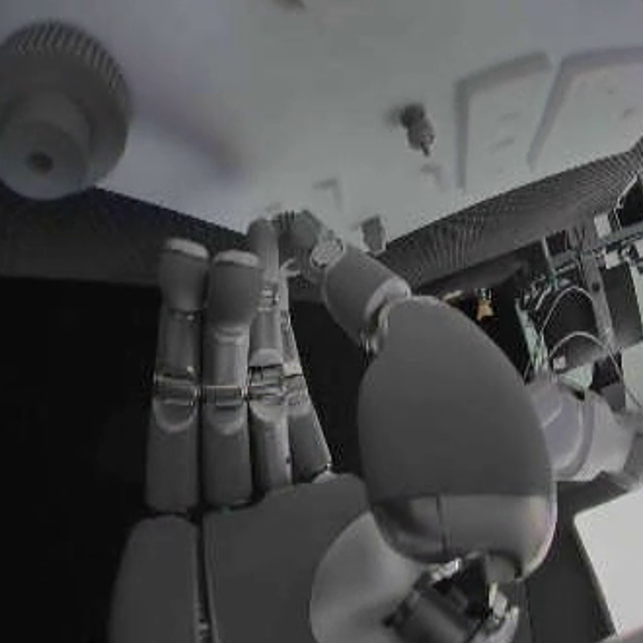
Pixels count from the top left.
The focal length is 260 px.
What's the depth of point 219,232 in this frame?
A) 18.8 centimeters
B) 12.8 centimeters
A
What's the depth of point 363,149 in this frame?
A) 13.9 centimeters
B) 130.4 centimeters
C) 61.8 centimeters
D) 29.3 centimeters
A
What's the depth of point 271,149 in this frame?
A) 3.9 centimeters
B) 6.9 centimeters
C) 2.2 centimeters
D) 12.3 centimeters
D
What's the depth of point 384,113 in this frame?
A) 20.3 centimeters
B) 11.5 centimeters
B
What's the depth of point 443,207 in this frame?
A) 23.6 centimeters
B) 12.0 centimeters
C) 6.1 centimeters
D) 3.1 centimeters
A
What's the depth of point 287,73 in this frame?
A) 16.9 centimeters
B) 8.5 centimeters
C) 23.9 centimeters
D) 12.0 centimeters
B
